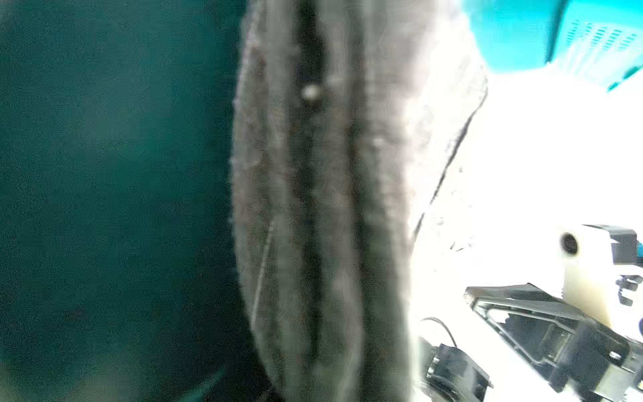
spatial distance the surface at (205, 381) to the surface at (253, 319) - 1.2 inches.
lens-to-surface at (255, 385) distance - 2.4 inches.
the surface at (253, 319) vs the surface at (580, 346) nearer camera - The surface at (253, 319).
the surface at (574, 358) depth estimate - 7.9 inches.
the surface at (451, 373) distance from viewpoint - 15.1 inches.
estimated depth of the surface at (260, 352) - 2.4 inches.
estimated depth of the surface at (205, 381) - 2.8 inches.
